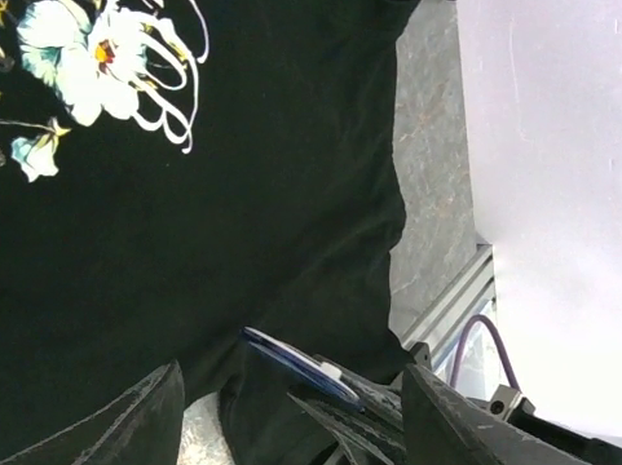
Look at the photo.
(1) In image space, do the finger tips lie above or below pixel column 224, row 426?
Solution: Above.
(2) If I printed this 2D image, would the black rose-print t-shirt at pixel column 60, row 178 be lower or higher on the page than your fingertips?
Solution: Higher.
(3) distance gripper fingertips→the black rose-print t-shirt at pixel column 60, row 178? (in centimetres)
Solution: Approximately 15 cm.
